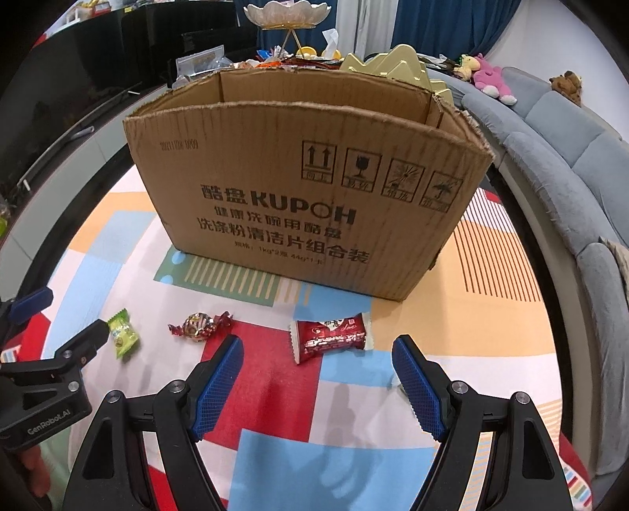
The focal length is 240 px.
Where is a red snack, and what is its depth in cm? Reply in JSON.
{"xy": [331, 335], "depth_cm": 17.3}
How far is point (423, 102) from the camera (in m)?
0.175
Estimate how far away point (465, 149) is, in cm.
8.5
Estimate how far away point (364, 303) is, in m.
0.209
